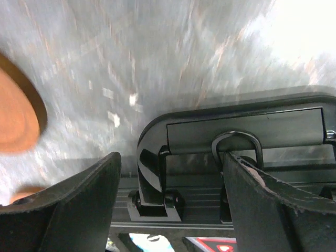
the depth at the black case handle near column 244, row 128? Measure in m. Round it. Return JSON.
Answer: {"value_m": 0.13}
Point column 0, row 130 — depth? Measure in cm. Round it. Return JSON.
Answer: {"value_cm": 19}
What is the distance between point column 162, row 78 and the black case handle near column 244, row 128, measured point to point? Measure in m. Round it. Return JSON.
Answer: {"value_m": 0.06}
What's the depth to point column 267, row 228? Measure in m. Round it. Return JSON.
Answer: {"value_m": 0.08}
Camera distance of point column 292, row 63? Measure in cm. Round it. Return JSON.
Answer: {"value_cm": 12}
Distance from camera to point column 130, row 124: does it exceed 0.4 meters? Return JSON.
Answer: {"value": false}
